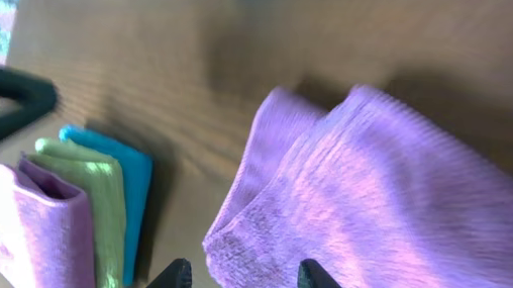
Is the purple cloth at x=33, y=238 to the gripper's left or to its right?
left
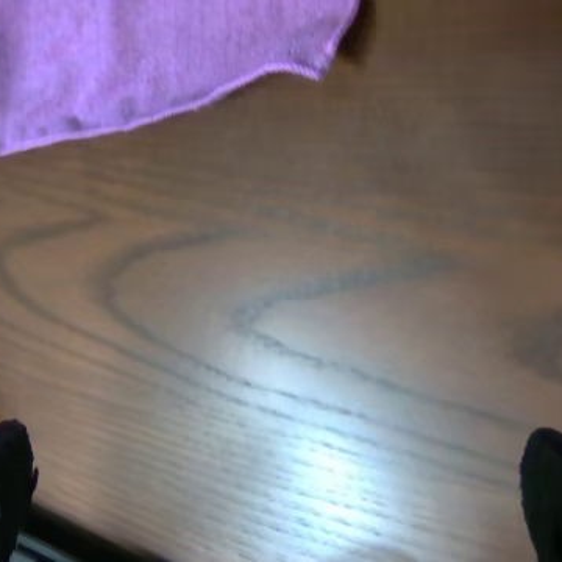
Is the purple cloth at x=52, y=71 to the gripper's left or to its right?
left
